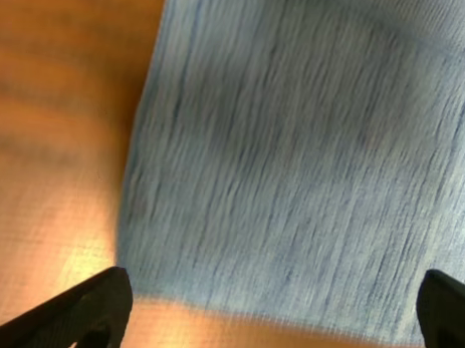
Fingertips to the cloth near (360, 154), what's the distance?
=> Looks like 73 millimetres.
